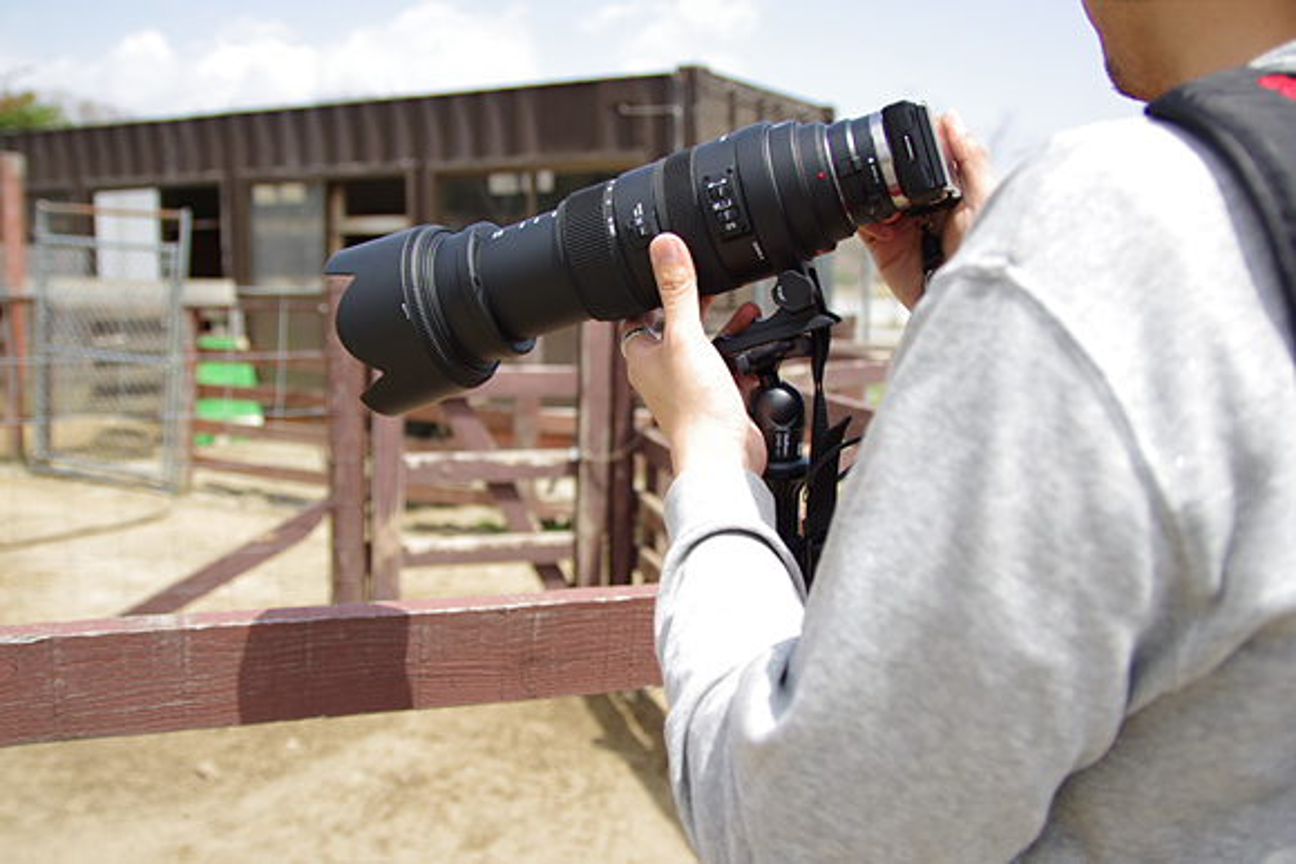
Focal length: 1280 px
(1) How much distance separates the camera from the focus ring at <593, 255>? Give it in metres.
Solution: 0.886 m
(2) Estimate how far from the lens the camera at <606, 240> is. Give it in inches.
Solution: 34.9 in
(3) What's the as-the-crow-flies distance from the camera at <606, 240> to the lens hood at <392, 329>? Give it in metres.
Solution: 0.166 m
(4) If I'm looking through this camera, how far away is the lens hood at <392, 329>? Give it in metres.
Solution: 0.909 m
